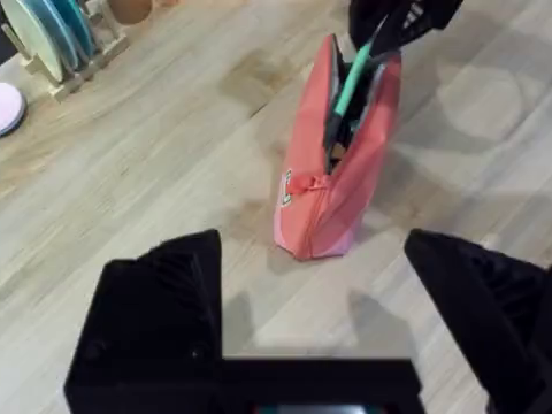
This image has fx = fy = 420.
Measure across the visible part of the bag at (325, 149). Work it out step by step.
True size ≈ 8.7 cm
Opposite edges: (291, 139), (379, 165)
Size in pixels = √((379 − 291)² + (165 − 139)²) = 92 px
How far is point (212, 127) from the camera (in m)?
0.504
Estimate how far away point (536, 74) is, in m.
0.481
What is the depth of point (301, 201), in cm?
37.4
